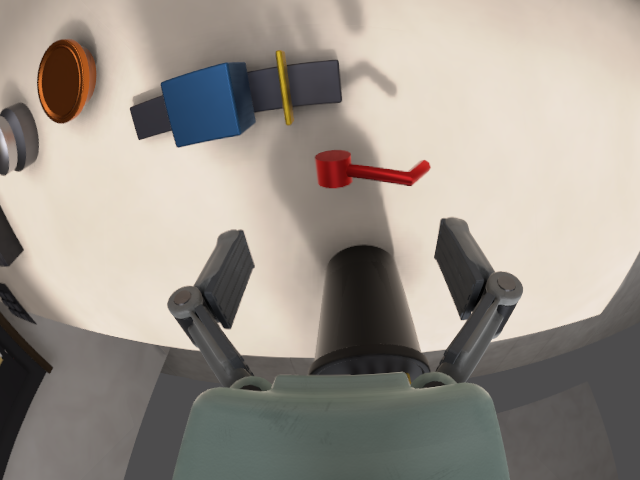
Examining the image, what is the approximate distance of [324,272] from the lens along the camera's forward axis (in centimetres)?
32.2

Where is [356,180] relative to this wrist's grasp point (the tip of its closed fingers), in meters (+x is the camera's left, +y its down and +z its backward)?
(-0.023, -0.057, -0.115)

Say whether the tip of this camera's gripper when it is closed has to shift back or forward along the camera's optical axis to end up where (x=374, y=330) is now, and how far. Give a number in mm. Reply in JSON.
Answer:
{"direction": "forward", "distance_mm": 62}

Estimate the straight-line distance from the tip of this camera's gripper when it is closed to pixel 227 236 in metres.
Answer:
0.056

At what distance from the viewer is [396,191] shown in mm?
255

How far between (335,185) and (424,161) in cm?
6.6

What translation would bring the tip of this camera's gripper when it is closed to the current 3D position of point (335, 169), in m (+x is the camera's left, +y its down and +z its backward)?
(0.001, -0.049, -0.045)

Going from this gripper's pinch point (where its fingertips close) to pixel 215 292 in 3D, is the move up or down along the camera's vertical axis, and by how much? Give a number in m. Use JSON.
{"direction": "down", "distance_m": 0.019}

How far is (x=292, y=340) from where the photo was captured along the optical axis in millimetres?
413

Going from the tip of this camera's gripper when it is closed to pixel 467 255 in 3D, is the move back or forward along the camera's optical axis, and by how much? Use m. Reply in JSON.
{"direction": "back", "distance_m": 0.037}

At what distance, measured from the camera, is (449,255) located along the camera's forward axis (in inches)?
4.46

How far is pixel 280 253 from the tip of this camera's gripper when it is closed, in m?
0.182

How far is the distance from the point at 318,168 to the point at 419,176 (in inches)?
2.72

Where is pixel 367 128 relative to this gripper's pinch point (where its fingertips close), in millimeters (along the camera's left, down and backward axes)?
(-30, -97, -85)

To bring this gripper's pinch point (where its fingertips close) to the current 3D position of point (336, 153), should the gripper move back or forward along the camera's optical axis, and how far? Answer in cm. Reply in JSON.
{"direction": "forward", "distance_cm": 5.4}

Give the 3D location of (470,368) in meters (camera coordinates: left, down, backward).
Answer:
(-0.046, 0.039, -0.069)

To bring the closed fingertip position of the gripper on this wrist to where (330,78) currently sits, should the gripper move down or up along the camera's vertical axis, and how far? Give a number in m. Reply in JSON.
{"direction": "up", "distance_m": 0.126}

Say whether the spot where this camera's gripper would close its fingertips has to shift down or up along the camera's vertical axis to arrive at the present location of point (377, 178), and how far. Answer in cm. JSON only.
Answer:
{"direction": "up", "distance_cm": 4.2}

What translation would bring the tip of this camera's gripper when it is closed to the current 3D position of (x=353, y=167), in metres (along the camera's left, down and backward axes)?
(-0.012, -0.051, -0.046)
